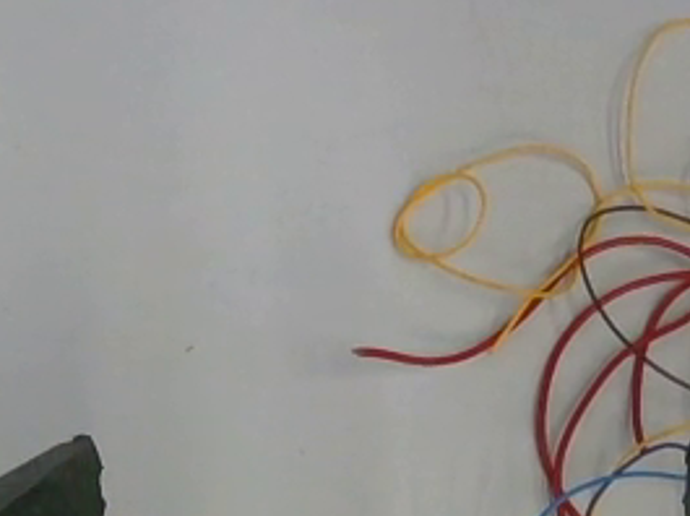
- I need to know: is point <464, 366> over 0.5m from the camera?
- No
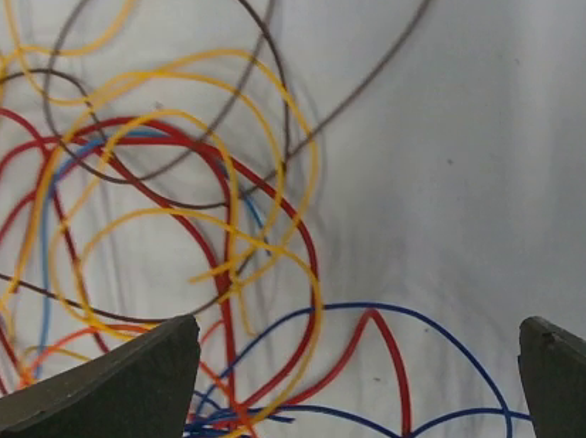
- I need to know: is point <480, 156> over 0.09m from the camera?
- Yes
